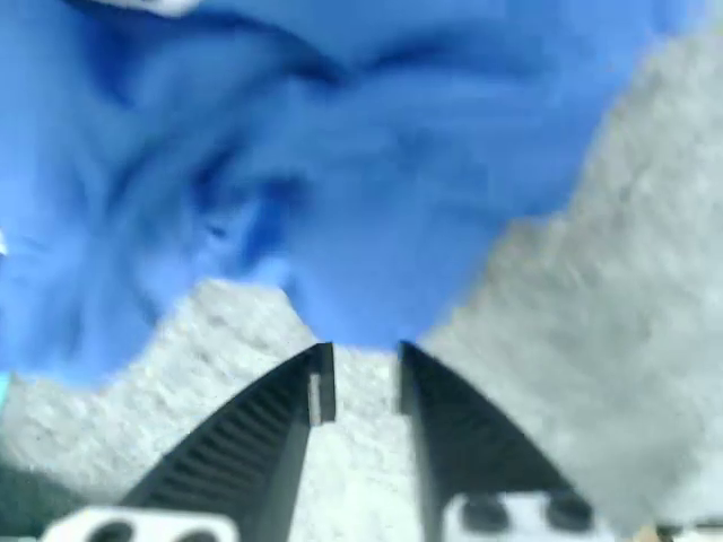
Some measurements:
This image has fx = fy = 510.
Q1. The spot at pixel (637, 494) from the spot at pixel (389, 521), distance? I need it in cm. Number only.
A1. 10.8

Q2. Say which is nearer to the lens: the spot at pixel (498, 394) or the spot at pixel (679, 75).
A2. spot at pixel (679, 75)

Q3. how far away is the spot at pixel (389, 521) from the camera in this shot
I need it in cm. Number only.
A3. 22.0

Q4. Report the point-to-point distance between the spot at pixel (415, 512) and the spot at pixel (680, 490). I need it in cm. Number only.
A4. 11.6

